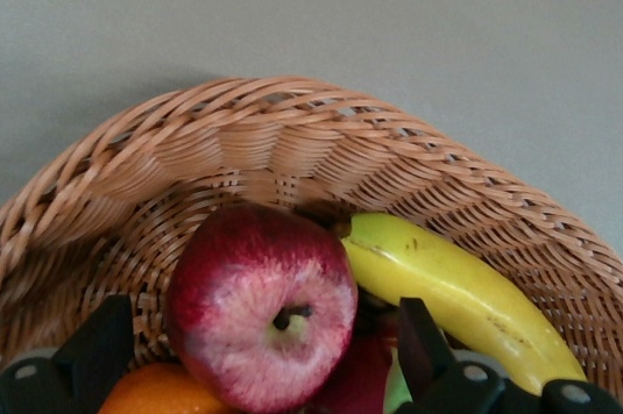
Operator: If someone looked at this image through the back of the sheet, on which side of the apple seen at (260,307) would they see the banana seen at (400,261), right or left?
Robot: Left
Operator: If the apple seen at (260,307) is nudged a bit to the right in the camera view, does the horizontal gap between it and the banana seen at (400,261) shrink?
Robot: Yes
